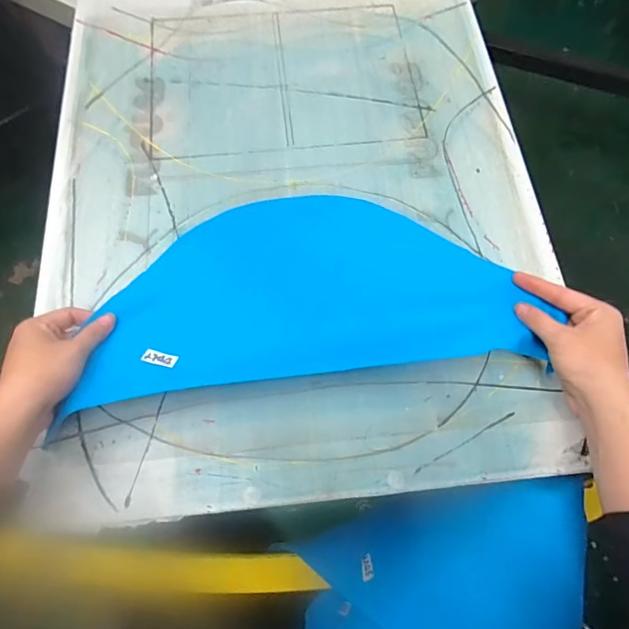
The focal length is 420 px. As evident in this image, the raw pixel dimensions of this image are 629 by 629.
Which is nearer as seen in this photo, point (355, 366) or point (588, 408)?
point (588, 408)

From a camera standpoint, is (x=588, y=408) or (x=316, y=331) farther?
(x=316, y=331)

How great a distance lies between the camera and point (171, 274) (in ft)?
1.567

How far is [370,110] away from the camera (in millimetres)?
574

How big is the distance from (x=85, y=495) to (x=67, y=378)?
11.9cm

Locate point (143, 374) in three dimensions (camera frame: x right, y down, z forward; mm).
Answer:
(-173, 61, 424)

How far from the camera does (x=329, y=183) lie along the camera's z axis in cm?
53.2

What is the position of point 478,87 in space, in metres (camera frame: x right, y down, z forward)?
(0.230, -0.318, 0.588)

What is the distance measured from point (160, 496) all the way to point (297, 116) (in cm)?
48.7

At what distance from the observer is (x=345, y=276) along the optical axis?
0.499 metres

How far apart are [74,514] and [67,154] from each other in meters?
0.431

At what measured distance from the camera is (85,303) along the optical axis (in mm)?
471

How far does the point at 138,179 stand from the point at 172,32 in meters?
0.264

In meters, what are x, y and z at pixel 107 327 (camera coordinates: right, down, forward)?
(-0.209, 0.013, 0.427)

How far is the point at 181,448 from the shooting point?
0.419 meters

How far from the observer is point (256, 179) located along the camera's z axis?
533 millimetres

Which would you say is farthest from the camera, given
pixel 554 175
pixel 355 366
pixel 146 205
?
pixel 554 175

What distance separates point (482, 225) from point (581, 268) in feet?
4.215

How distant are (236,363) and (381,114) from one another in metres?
0.386

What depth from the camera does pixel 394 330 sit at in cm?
47.1

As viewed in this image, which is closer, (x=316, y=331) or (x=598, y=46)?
(x=316, y=331)

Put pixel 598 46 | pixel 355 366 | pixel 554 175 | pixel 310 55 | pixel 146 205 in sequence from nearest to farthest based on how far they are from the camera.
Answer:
pixel 355 366 < pixel 146 205 < pixel 310 55 < pixel 554 175 < pixel 598 46

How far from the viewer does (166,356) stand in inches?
16.40
